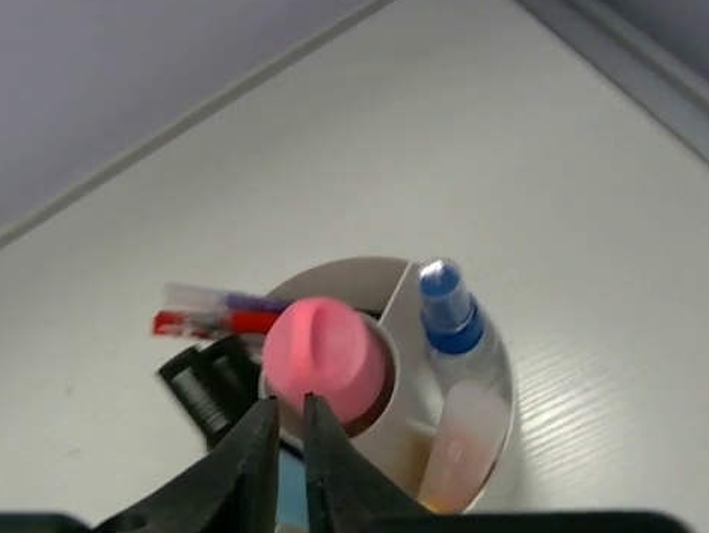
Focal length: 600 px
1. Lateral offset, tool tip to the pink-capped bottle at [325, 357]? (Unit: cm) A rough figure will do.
1cm to the right
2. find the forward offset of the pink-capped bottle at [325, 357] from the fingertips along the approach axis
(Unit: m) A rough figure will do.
0.05m
